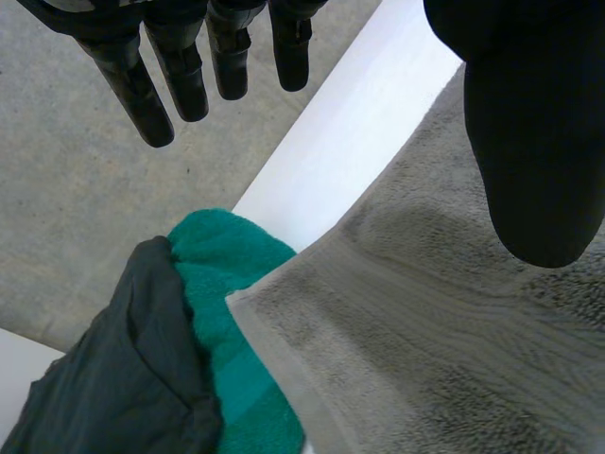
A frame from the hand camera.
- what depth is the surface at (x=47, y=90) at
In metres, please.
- I'd estimate 0.527 m.
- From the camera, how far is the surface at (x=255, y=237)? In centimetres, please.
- Approximately 33.7 cm.
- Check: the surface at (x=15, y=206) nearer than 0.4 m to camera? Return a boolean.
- False
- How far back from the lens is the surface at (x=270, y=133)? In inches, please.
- The depth is 25.9 in.
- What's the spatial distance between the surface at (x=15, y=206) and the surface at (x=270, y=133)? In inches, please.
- The distance is about 16.1 in.
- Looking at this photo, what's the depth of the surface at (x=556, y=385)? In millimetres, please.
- Close to 140 mm.
